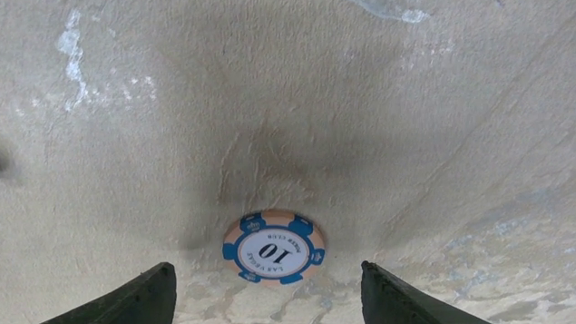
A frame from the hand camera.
From the viewpoint of this photo, the chip seen at (x=275, y=240) is 15.0 centimetres away.
The lateral offset of the chip seen at (x=275, y=240) from the gripper fingertips is 0.3 centimetres to the right.
